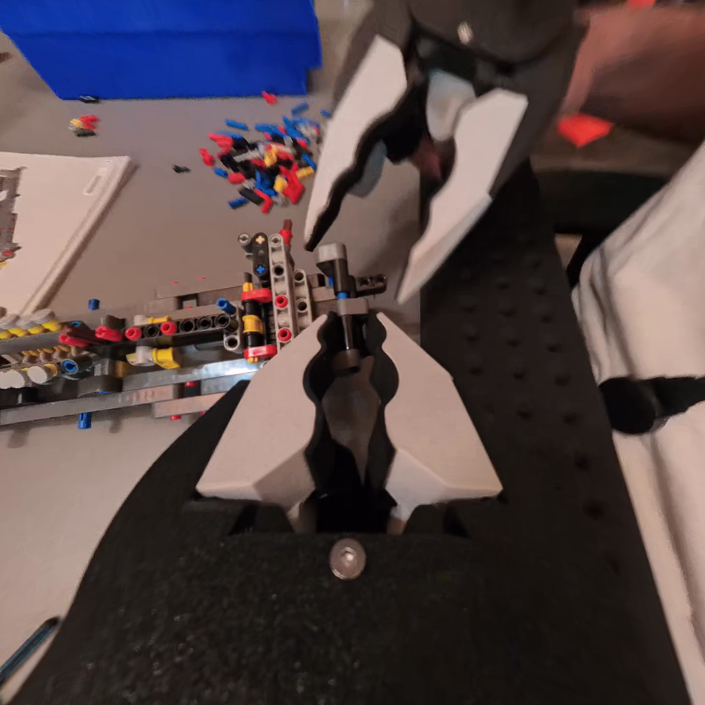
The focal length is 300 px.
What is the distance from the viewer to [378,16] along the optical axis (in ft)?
0.458

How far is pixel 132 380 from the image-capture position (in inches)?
5.86

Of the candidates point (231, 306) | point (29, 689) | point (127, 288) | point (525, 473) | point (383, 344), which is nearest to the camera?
point (29, 689)

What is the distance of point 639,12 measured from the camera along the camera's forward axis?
0.581ft

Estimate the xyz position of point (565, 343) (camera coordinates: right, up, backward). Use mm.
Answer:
(128, 5, -177)

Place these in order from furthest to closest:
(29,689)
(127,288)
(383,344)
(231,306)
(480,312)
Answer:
(127,288) → (480,312) → (231,306) → (383,344) → (29,689)

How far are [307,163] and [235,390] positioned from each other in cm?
26.7

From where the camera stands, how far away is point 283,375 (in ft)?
0.318

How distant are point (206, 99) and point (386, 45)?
29.3 centimetres

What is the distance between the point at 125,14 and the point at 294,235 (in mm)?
261

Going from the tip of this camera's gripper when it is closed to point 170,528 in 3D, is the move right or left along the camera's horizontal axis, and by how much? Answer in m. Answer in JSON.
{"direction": "left", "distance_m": 0.035}

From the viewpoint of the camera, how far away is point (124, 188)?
0.840 feet

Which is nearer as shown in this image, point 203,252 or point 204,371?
point 204,371

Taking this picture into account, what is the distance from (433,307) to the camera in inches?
7.50

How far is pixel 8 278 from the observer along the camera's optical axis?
0.203 metres

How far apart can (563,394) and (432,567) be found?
0.503ft

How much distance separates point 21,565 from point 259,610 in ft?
0.565

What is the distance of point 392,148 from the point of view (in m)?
0.179

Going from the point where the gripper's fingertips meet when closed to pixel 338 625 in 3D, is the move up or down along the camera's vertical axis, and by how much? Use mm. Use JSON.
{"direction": "down", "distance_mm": 54}

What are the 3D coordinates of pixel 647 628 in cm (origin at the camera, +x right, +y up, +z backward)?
(11.6, -10.9, -11.7)

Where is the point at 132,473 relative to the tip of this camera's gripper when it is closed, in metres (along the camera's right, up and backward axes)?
(-0.114, -0.077, -0.001)

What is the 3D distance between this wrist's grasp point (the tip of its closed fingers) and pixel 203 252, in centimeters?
14.9

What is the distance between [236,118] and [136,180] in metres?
0.128

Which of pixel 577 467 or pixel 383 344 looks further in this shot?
pixel 577 467

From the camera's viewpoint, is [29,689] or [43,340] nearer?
[29,689]

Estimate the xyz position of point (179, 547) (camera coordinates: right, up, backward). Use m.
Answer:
(-0.032, -0.036, -0.054)

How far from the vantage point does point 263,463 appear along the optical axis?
0.069m
